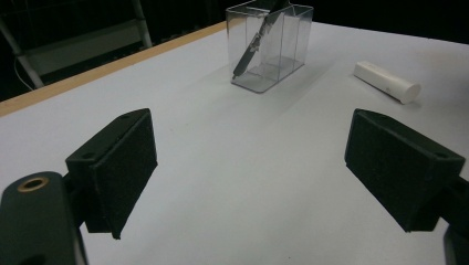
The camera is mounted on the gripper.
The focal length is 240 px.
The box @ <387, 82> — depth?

Around 305 millimeters.

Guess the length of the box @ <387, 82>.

Around 90 millimeters.

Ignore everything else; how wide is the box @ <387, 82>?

Around 23 millimeters.

